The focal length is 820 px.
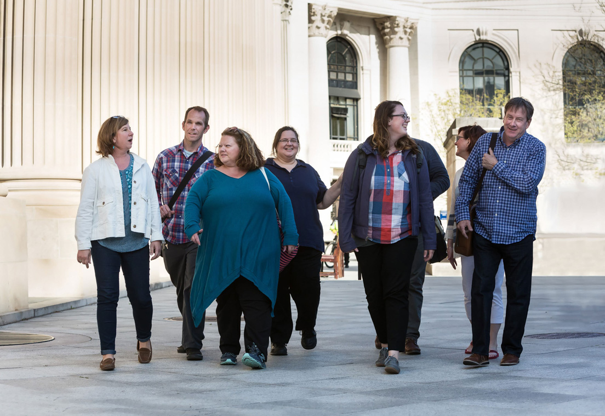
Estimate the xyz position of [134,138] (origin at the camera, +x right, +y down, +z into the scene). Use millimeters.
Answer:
(-3035, -1258, 14906)

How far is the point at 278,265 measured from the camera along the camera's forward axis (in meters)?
5.91

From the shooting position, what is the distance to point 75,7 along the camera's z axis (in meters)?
12.5

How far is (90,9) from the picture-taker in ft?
43.9

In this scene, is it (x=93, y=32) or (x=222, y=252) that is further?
(x=93, y=32)

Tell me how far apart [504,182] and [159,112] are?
10.4 metres

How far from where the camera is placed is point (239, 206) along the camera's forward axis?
19.0 feet

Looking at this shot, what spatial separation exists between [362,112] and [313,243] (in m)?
40.2

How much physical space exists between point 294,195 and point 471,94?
41.5m

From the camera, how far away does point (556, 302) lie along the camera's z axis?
36.3 feet

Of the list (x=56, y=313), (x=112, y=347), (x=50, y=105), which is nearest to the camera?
(x=112, y=347)

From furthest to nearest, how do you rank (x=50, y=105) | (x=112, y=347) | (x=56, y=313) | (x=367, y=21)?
(x=367, y=21) → (x=50, y=105) → (x=56, y=313) → (x=112, y=347)

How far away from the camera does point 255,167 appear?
5.94m

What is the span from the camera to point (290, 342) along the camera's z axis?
23.9ft

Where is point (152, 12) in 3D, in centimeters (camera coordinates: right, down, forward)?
(-272, -354, 1496)

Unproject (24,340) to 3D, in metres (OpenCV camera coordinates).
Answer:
(-2.48, 1.18, 7.35)

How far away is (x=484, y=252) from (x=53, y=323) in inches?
201

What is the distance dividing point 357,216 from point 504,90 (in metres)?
42.0

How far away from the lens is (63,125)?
1238cm

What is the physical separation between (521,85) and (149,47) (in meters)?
35.3

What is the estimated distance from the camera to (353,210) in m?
5.91

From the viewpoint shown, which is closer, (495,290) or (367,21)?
(495,290)
